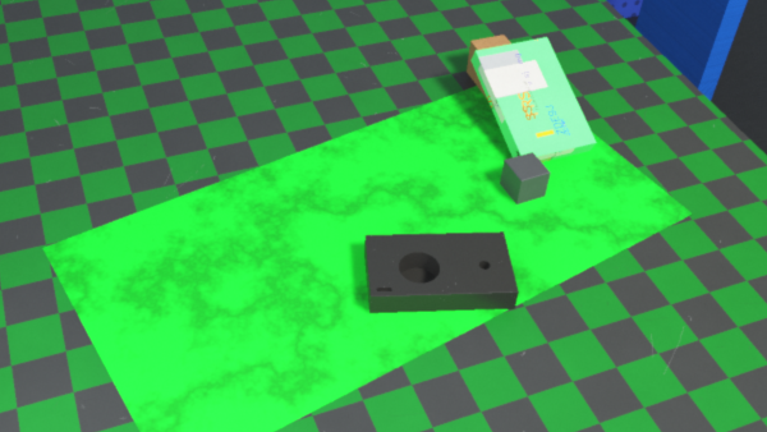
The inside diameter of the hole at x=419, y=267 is 4.1 cm.
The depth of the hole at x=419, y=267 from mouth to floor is 2.3 cm.
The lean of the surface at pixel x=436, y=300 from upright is 1 deg.
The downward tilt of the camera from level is 45 deg.
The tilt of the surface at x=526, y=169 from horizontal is 0 deg.
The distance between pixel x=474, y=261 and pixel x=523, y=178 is 12.9 cm.
